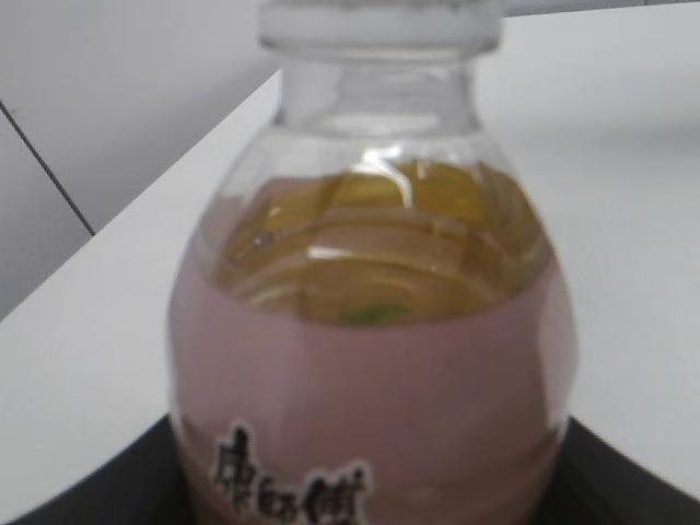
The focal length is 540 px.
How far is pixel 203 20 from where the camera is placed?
1.912 ft

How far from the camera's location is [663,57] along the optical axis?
1.364 feet

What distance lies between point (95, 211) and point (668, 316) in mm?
481

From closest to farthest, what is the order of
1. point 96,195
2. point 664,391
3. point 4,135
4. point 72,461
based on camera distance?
1. point 664,391
2. point 72,461
3. point 4,135
4. point 96,195

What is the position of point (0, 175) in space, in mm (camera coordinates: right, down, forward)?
(-289, -57, 449)

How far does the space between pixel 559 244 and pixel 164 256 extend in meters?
0.27

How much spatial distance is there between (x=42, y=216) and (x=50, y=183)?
3.0cm

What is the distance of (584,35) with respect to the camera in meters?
0.48

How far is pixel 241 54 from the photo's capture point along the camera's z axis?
0.63 metres

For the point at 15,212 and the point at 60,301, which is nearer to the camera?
the point at 60,301

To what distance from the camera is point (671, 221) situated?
0.29 metres

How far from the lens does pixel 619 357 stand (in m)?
0.24

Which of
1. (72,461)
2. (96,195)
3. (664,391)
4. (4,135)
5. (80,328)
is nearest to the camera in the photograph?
(664,391)

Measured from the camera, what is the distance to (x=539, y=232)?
314 millimetres

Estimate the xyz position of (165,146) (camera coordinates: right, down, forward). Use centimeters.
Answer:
(-19.7, -10.6, 57.8)

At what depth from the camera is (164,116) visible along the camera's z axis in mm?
570

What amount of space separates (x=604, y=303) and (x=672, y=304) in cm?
2.8

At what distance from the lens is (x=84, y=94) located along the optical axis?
0.50m

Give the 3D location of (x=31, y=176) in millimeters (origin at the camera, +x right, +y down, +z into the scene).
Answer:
(-275, -59, 469)

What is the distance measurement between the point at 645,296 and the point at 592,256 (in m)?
0.04

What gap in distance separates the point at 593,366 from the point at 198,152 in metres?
0.40

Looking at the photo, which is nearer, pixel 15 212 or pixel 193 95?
pixel 15 212

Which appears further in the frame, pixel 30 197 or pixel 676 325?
pixel 30 197
